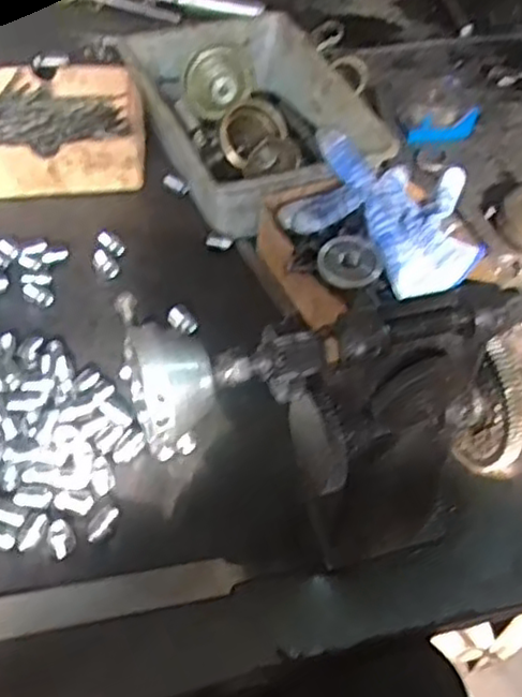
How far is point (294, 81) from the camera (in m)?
0.644
